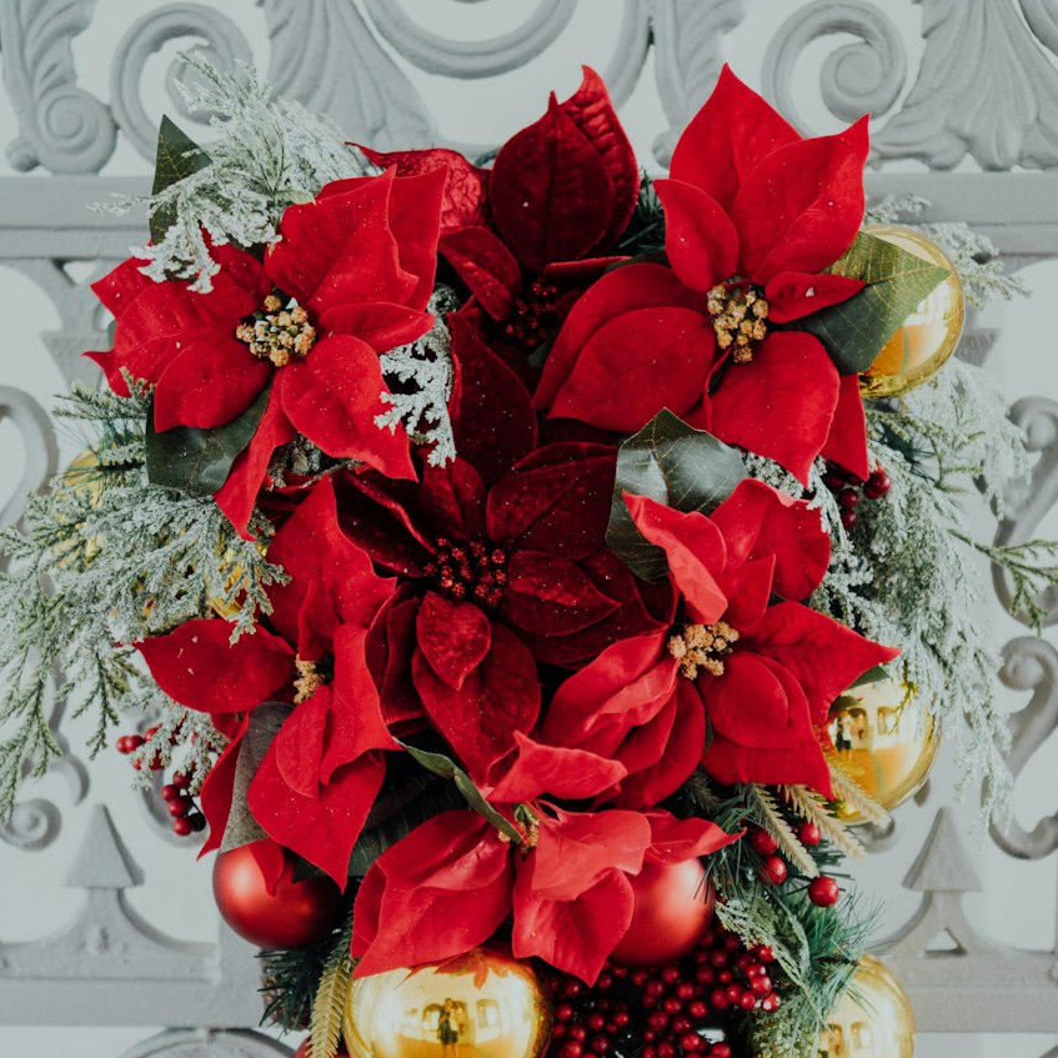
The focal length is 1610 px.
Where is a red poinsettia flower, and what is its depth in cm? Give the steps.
Pixel: (492, 566)
Edges: (474, 776), (504, 364)
Size in the image = √((504 − 474)² + (776 − 364)²) = 413 px
True size ≈ 15.5 cm
Depth = focal length × true size / size in the image = 1610 × 15.5 / 413 = 60.4 cm
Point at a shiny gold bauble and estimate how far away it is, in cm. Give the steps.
Pixel: (450, 1033)
Edges: (349, 1048), (550, 1016)
Size in the image = √((550 − 349)² + (1048 − 1016)²) = 204 px
True size ≈ 8.1 cm
Depth = focal length × true size / size in the image = 1610 × 8.1 / 204 = 63.9 cm
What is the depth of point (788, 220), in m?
0.590
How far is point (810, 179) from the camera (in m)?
0.585
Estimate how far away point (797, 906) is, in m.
0.678
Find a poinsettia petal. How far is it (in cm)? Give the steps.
Pixel: (550, 191)
Edges: (548, 262), (552, 96)
Size in the image = √((552 − 548)² + (262 − 96)²) = 166 px
True size ≈ 6.6 cm
Depth = focal length × true size / size in the image = 1610 × 6.6 / 166 = 64.0 cm
